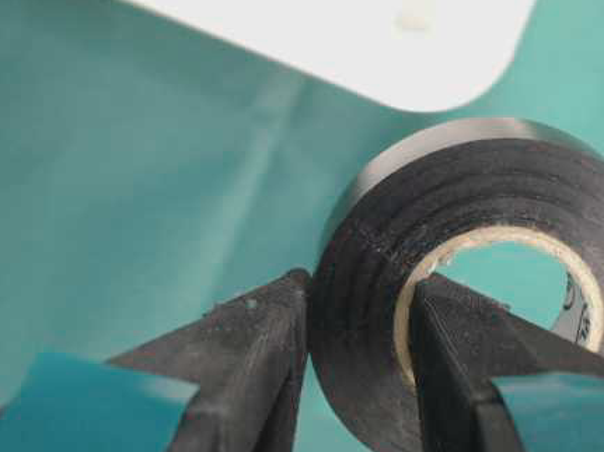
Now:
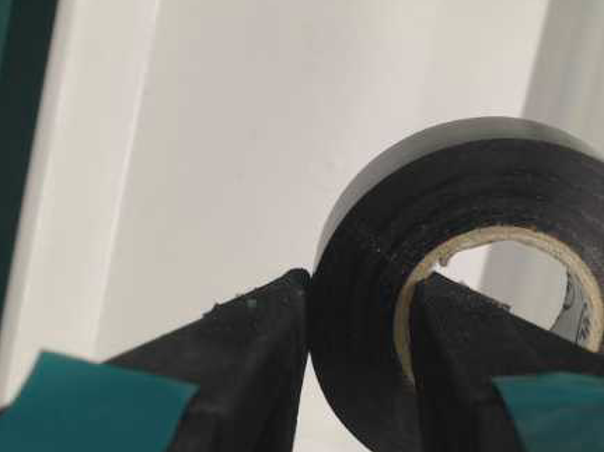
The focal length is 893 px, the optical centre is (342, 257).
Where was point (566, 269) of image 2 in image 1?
moved
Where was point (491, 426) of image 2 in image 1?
on the gripper
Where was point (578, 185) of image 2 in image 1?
moved
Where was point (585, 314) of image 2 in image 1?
moved
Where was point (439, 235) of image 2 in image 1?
moved
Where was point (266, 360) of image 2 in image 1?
on the gripper
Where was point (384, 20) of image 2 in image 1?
out of view
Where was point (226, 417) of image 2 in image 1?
on the gripper
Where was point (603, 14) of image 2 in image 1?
out of view
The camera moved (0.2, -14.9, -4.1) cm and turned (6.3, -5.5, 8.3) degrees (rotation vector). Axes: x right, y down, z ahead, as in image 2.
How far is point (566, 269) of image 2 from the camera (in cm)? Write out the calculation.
In image 1: it moved, so can't triangulate
Estimated depth ≈ 15.2 cm
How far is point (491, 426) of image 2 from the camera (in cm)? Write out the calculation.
In image 1: it moves with the camera, so can't triangulate
Estimated depth ≈ 9.0 cm
